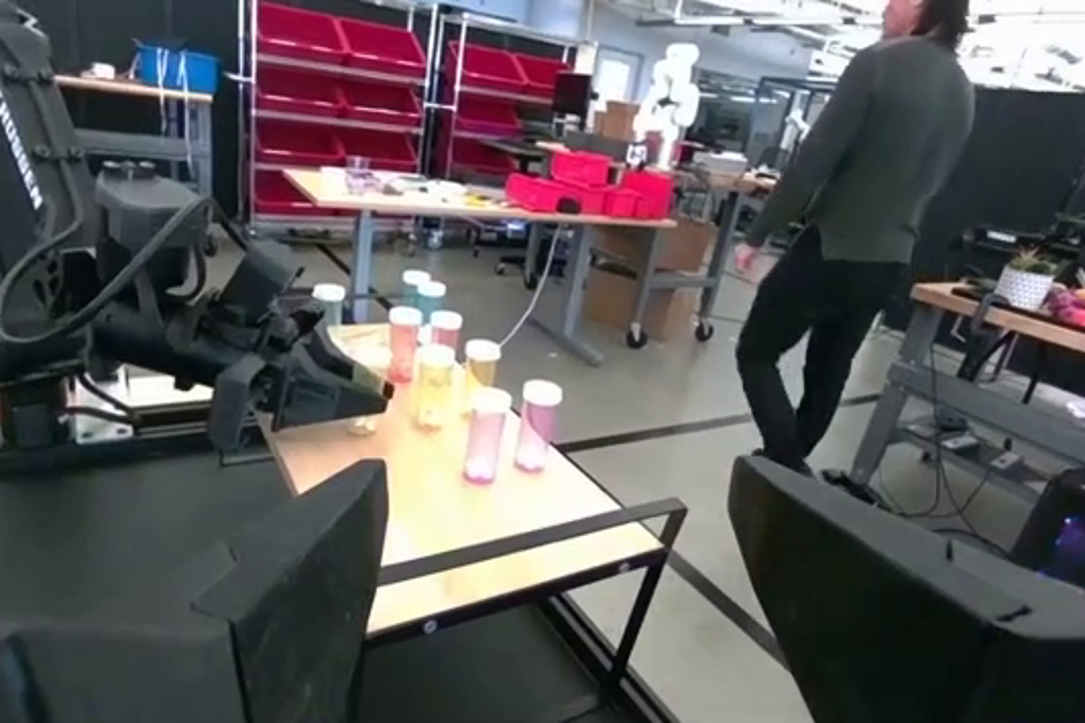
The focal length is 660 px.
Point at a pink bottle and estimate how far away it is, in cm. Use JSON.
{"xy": [542, 394], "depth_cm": 45.3}
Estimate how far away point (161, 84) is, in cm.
371.8
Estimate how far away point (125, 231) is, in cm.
40.4
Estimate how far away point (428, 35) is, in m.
4.438
